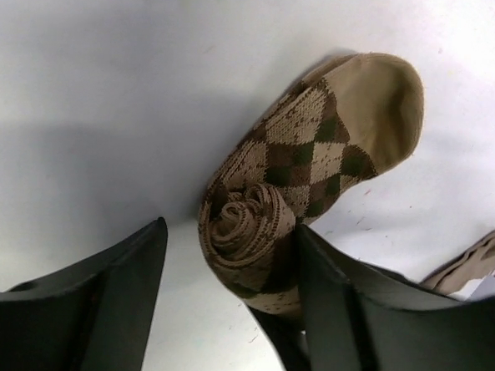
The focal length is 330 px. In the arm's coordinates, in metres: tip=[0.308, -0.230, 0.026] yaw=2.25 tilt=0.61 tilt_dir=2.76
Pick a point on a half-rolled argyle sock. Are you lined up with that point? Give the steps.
Half-rolled argyle sock: at (310, 146)
Spot straight below the gripper: (229, 229)
Gap right in the picture ≈ 0.045 m
Gap up in the picture ≈ 0.029 m
Picture right, in the arm's axes = (cos(yaw), sin(yaw)) = (cos(2.25), sin(2.25)) = (-0.628, 0.778)
Picture up, in the arm's axes = (-sin(yaw), cos(yaw)) = (-0.778, -0.628)
Move = gap right × picture right + gap up × picture up = 0.045 × (-0.628, 0.778) + 0.029 × (-0.778, -0.628) = (-0.051, 0.017) m
Goal = tip + move = (0.308, -0.230) + (-0.051, 0.017) = (0.257, -0.213) m
Length of the move = √((-0.051)² + 0.017²) = 0.054 m
Lined up (within 0.02 m)? 0.054 ≥ 0.02, so no
